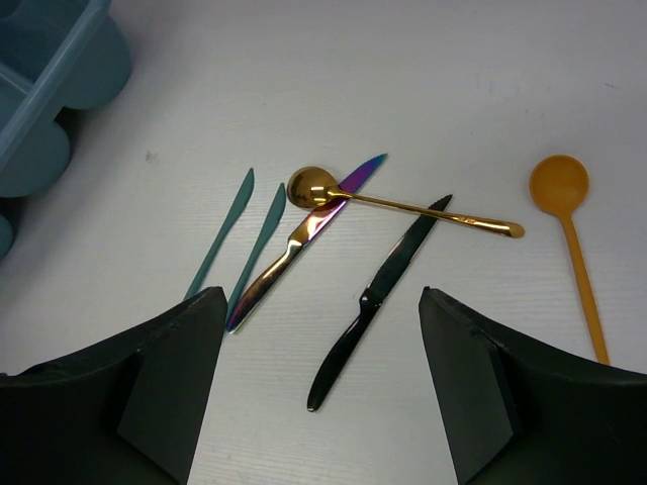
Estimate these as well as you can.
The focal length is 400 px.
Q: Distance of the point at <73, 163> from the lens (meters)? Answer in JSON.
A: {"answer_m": 0.465}
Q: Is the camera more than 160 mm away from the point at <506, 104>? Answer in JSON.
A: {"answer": true}
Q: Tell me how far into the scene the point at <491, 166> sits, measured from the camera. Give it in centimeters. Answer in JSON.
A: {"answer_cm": 32.5}
